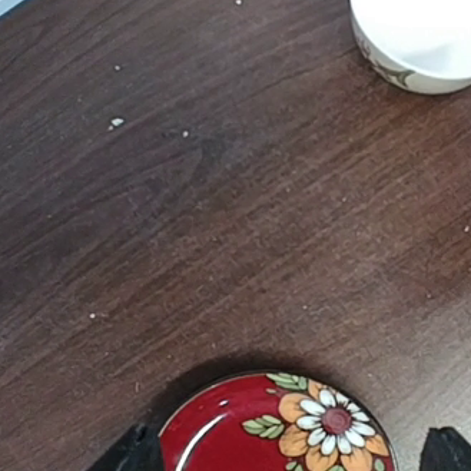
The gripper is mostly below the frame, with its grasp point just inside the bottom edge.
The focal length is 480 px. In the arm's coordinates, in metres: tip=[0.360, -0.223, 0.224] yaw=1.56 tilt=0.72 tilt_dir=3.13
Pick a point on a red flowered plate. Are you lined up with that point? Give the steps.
Red flowered plate: pixel (269, 454)
Going straight down, the gripper lands at: (292, 386)
Gap right in the image ≈ -0.014 m
Gap up in the image ≈ -0.045 m
Image right, in the arm's axes = (cos(yaw), sin(yaw)) = (cos(1.56), sin(1.56)) = (0.011, 1.000)
Image up, in the arm's axes = (-sin(yaw), cos(yaw)) = (-1.000, 0.011)
Move = gap right × image right + gap up × image up = -0.014 × (0.011, 1.000) + (-0.045) × (-1.000, 0.011) = (0.045, -0.014) m
Target = tip + move = (0.360, -0.223) + (0.045, -0.014) = (0.405, -0.237) m
Length of the move = √(0.045² + (-0.014)²) = 0.047 m
Lined up (within 0.02 m)? 0.047 ≥ 0.02, so no
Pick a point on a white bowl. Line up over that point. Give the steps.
White bowl: pixel (433, 19)
Going straight down, the gripper lands at: (292, 386)
Gap right in the image ≈ 0.109 m
Gap up in the image ≈ 0.264 m
Image right, in the arm's axes = (cos(yaw), sin(yaw)) = (cos(1.56), sin(1.56)) = (0.011, 1.000)
Image up, in the arm's axes = (-sin(yaw), cos(yaw)) = (-1.000, 0.011)
Move = gap right × image right + gap up × image up = 0.109 × (0.011, 1.000) + 0.264 × (-1.000, 0.011) = (-0.263, 0.112) m
Target = tip + move = (0.360, -0.223) + (-0.263, 0.112) = (0.097, -0.111) m
Length of the move = √((-0.263)² + 0.112²) = 0.286 m
Lined up to begin with (within 0.02 m)? 0.286 ≥ 0.02, so no
